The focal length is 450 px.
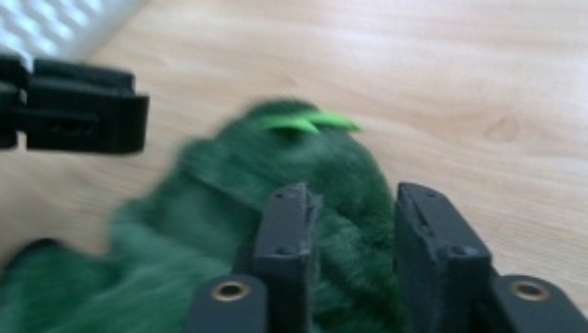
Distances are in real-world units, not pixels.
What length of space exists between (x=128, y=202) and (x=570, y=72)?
203mm

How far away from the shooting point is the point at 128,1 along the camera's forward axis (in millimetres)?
340

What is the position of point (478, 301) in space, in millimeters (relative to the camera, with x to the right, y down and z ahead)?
(31, 22, 71)

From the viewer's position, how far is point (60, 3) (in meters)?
0.300

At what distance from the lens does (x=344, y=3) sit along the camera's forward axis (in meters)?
0.268

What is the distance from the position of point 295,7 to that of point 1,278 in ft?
0.702

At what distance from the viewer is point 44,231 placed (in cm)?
22.3

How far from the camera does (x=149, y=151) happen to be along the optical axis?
0.777ft

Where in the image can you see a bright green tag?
(301, 122)

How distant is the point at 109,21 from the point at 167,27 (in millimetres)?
50

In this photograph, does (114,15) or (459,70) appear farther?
(114,15)

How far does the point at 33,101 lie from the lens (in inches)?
6.23

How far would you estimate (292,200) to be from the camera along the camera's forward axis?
9.3 centimetres

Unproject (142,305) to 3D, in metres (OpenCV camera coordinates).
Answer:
(-0.054, 0.050, 0.159)

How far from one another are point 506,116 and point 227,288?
0.151 meters

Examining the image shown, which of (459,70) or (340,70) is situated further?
(340,70)

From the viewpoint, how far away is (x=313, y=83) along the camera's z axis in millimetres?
230
